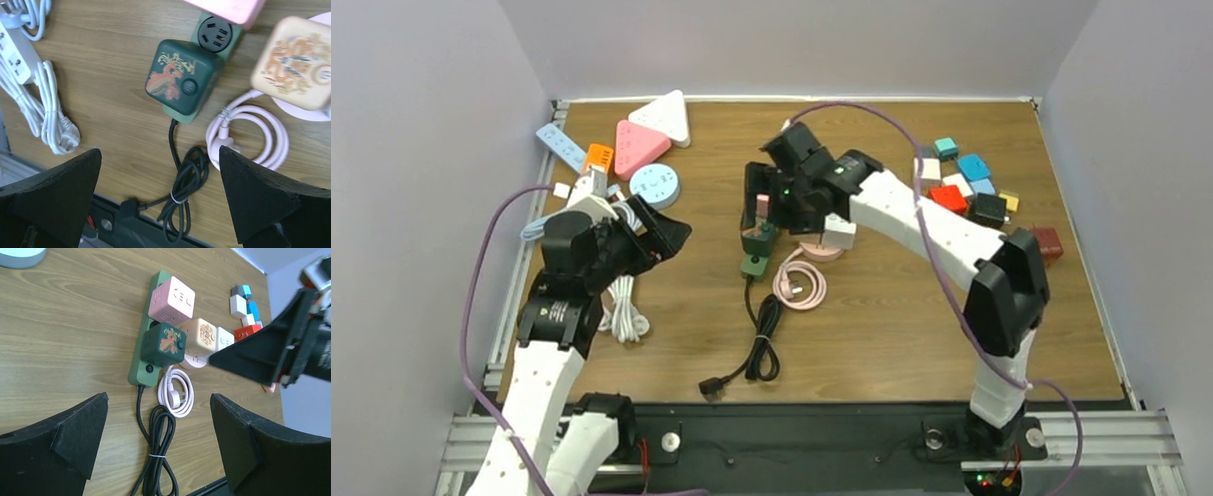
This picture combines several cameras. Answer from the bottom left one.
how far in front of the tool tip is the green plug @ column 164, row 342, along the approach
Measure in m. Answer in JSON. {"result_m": 0.156}
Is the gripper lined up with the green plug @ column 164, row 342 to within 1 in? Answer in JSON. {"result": false}
